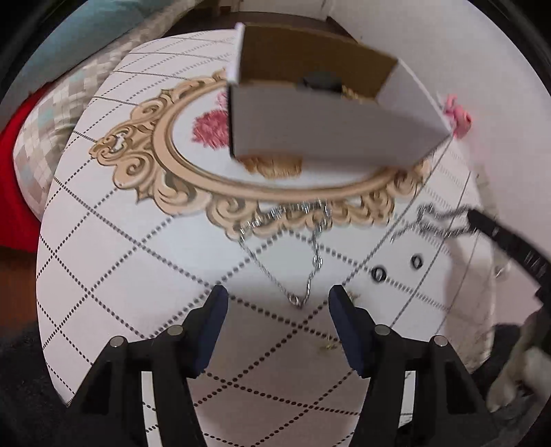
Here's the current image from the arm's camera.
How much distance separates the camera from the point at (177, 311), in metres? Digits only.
0.121
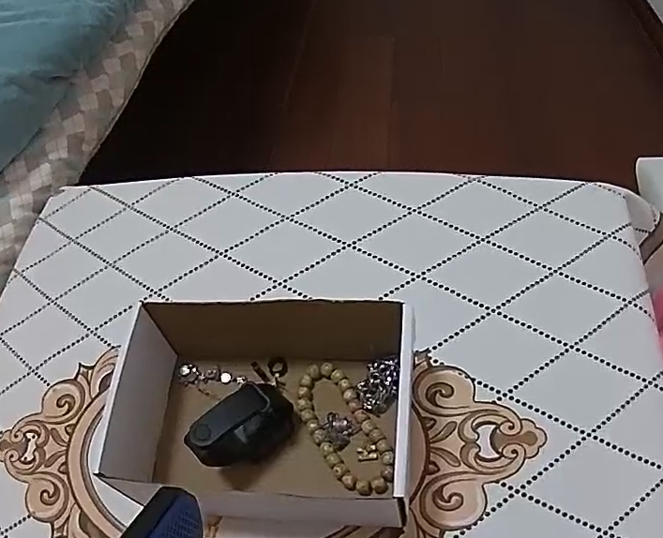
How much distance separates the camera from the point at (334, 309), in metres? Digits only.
0.350
